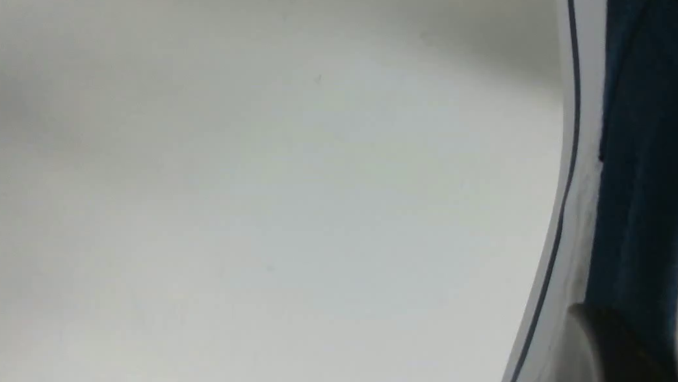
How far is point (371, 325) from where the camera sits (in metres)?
0.364

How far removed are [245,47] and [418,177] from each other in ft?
0.452

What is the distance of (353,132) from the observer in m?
0.373

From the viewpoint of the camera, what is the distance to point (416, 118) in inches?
14.57

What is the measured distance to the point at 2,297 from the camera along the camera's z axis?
15.24 inches

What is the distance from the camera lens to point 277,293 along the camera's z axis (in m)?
0.371

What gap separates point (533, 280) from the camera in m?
0.357

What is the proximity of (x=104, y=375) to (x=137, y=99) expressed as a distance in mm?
175

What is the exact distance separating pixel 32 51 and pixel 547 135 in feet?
1.084

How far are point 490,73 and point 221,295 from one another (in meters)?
0.219

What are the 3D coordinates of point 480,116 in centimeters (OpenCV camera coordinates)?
(8.8, -4.7, 36.7)

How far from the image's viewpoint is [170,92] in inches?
15.17

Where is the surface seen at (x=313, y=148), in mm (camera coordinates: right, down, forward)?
(-16, -27, 375)

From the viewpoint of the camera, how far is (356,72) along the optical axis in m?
0.375

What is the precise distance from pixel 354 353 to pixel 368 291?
0.130ft

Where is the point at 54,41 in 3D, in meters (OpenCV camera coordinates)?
(-0.181, -0.095, 0.394)

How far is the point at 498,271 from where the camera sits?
1.178 feet

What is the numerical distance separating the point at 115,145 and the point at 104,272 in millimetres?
81
